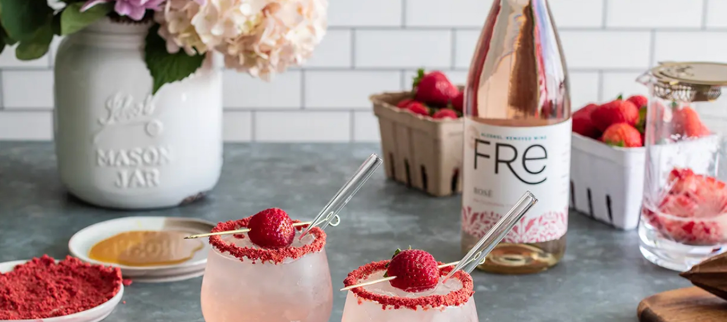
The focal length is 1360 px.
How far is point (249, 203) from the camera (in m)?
1.147
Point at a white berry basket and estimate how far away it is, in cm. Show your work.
Location: (624, 175)
Edges: (571, 193), (716, 147)
Size in pixels = √((716 − 571)² + (193 − 147)²) = 152 px
Real size ≈ 11.9 cm
Depth = focal length × real size ÷ size in pixels = 1360 × 11.9 ÷ 152 = 106.5 cm
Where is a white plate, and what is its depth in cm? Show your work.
Location: (145, 224)
Edges: (70, 240), (208, 251)
Size in pixels = √((208 − 70)² + (251 − 240)²) = 138 px
Real size ≈ 10.3 cm
Depth = focal length × real size ÷ size in pixels = 1360 × 10.3 ÷ 138 = 101.5 cm
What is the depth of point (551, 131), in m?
0.933
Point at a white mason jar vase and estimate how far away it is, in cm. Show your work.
Location: (132, 123)
Edges: (62, 41), (196, 198)
Size in pixels = √((196 − 62)² + (198 − 41)²) = 206 px
Real size ≈ 16.5 cm
Depth = focal length × real size ÷ size in pixels = 1360 × 16.5 ÷ 206 = 108.9 cm
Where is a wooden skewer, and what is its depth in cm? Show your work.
Location: (233, 232)
Edges: (184, 237), (310, 222)
Size in pixels = √((310 − 184)² + (237 − 222)²) = 127 px
Real size ≈ 7.4 cm
Depth = focal length × real size ÷ size in pixels = 1360 × 7.4 ÷ 127 = 79.2 cm
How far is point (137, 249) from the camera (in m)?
0.994
